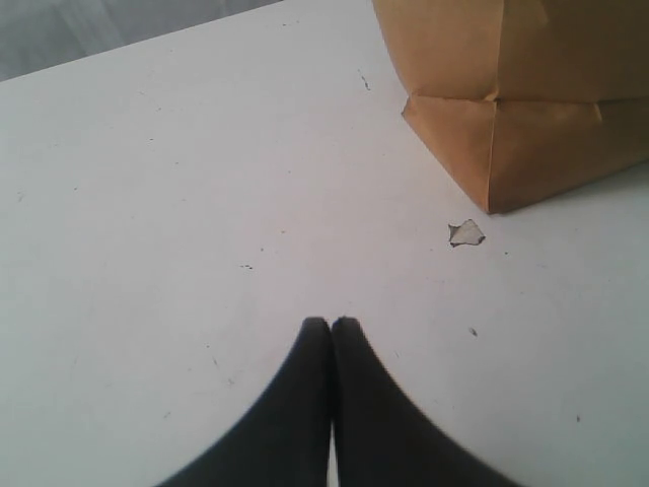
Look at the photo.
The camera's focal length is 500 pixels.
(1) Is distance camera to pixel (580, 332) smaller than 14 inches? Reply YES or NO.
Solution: YES
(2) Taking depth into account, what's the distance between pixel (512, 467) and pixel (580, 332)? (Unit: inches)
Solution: approximately 3.0 inches
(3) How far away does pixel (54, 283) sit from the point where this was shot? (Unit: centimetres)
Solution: approximately 35.4 centimetres
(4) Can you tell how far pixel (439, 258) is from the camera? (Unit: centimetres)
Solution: approximately 29.3 centimetres
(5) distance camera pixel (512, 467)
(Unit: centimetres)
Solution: approximately 20.6 centimetres
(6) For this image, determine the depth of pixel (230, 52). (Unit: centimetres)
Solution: approximately 57.1 centimetres
